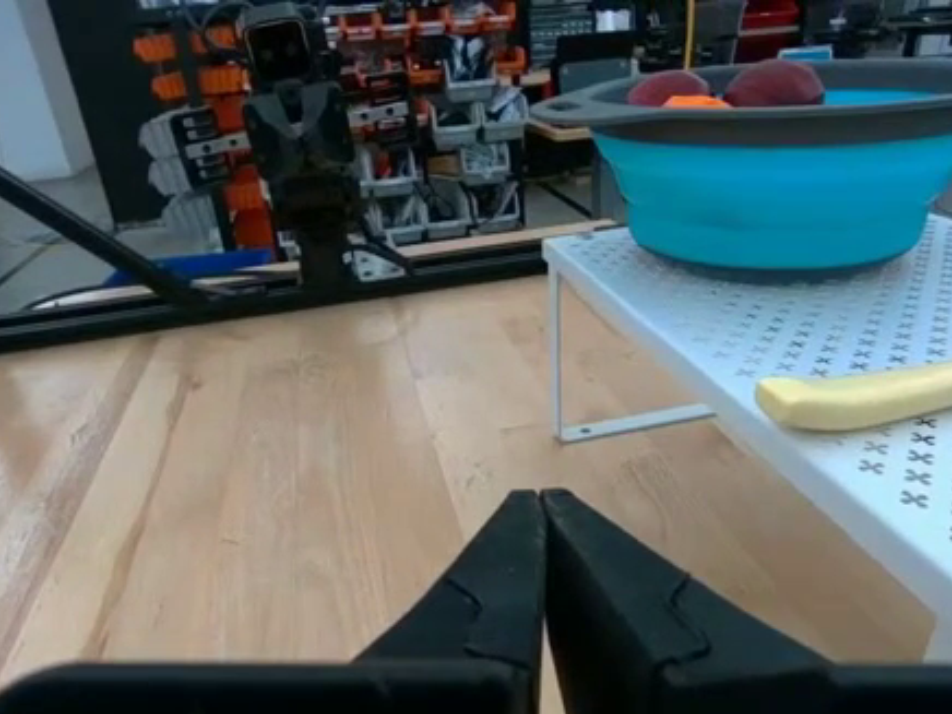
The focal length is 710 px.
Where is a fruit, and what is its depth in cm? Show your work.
Location: (780, 84)
Edge pixels: (730, 82), (822, 82)
Size in pixels = 822 − 730 = 92 px
Physical size ≈ 4.2 cm
Depth = focal length × physical size ÷ size in pixels = 710 × 4.2 ÷ 92 = 32.4 cm
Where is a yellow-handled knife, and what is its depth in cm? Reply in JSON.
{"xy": [867, 400], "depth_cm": 21.0}
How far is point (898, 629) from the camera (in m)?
0.319
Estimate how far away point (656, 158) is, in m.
0.307
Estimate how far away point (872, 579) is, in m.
0.348
